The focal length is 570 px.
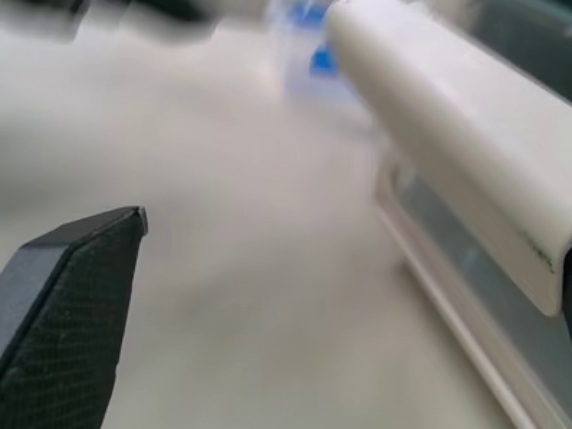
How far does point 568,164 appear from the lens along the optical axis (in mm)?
90

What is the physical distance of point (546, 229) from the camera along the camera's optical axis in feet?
0.283

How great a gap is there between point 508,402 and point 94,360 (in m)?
0.209

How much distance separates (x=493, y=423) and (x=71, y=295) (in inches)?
8.78

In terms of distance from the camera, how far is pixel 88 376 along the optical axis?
78 mm

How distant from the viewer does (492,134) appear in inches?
3.93

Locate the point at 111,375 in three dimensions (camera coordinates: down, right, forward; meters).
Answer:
(0.023, -0.025, 0.086)

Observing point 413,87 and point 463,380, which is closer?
point 413,87

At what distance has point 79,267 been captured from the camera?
0.076 meters

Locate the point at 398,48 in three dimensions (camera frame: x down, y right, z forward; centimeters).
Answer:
(-4.0, 2.7, 13.3)

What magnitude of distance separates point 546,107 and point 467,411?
184mm

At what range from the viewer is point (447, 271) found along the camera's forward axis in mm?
270

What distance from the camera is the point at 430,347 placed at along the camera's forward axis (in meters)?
0.281

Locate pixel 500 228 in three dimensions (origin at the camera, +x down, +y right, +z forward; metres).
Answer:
(0.002, 0.038, 0.098)

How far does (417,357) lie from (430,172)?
175 mm

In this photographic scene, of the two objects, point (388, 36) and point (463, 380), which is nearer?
point (388, 36)

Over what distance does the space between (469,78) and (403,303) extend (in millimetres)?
206

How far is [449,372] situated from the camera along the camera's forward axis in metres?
0.268

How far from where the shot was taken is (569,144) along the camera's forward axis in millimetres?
94
